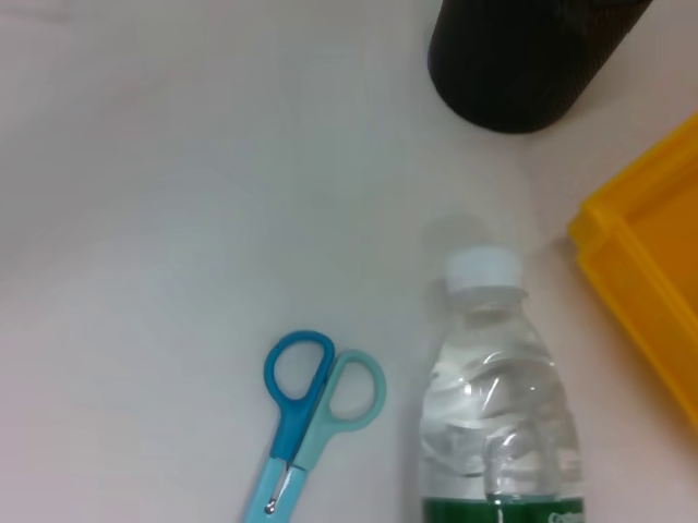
(1) Estimate depth: pixel (665, 222). Measure in centimeters. Format: JSON
Solution: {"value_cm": 32.1}
(2) Estimate depth: pixel (59, 433). Measure in centimeters. Format: JSON
Solution: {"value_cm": 27.5}
(3) Estimate depth: pixel (167, 362). Measure in centimeters. Format: JSON
Solution: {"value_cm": 28.6}
(4) Estimate depth: pixel (245, 68). Measure in centimeters. Format: JSON
Solution: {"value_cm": 33.0}
(5) Estimate depth: pixel (333, 128). Measure in centimeters. Format: JSON
Solution: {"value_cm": 32.4}
